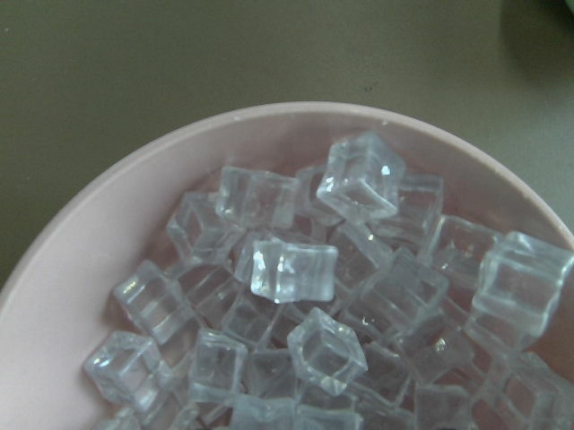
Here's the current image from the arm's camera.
| the ice at (363, 172) grip opening | 2.6 centimetres |
